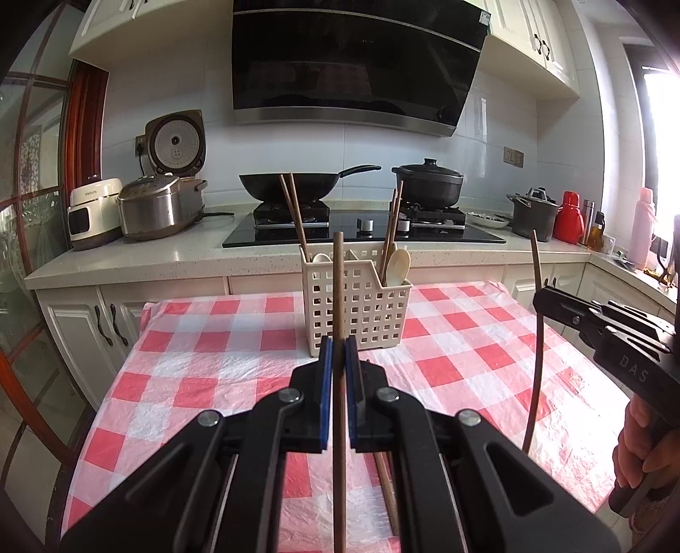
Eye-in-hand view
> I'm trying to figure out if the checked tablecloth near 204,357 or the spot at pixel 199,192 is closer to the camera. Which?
The checked tablecloth near 204,357 and the spot at pixel 199,192 differ in depth, and the closer of them is the checked tablecloth near 204,357.
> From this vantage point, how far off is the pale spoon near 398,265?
The z-distance from the camera to the pale spoon near 398,265 is 372 mm.
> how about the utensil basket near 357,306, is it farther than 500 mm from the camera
No
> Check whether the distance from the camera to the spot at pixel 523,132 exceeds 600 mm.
Yes
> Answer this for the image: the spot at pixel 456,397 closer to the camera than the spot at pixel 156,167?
Yes
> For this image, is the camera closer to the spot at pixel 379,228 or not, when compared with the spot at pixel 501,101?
Yes
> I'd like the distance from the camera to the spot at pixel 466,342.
The spot at pixel 466,342 is at a depth of 409 mm.
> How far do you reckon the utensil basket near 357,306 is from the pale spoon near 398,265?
Taking depth into account, the utensil basket near 357,306 and the pale spoon near 398,265 are 86 mm apart.
